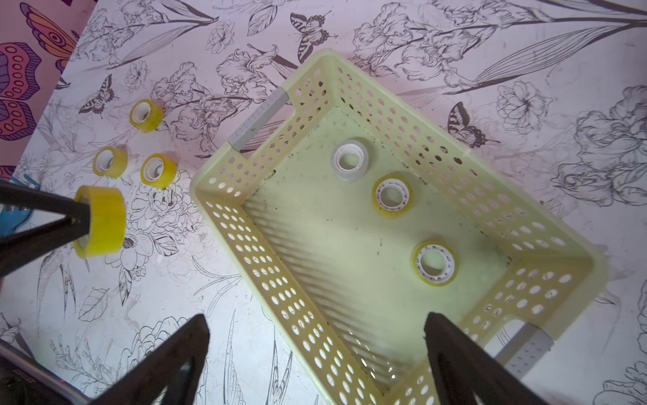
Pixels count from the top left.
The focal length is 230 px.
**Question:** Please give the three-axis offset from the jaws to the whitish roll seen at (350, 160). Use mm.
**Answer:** 39 millimeters right, 0 millimeters up and 218 millimeters forward in the hand's frame.

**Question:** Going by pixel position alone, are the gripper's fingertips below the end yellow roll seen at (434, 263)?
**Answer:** Yes.

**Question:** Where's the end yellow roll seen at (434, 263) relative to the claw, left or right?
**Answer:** Pretty sure it's right.

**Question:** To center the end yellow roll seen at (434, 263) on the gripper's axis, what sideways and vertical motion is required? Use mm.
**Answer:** Aligning the claw with the end yellow roll seen at (434, 263) in the gripper's frame takes 126 millimeters right and 81 millimeters down.

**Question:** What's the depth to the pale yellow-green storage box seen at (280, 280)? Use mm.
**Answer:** Roughly 247 millimeters from the viewpoint.

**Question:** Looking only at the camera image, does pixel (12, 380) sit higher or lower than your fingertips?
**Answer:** Pixel (12, 380) is lower in the camera image.

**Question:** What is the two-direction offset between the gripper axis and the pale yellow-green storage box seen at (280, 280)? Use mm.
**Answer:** The alignment correction needed for the pale yellow-green storage box seen at (280, 280) in the tool frame is 42 millimeters left and 96 millimeters down.

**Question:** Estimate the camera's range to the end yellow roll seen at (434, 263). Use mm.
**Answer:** Maybe 249 millimeters.

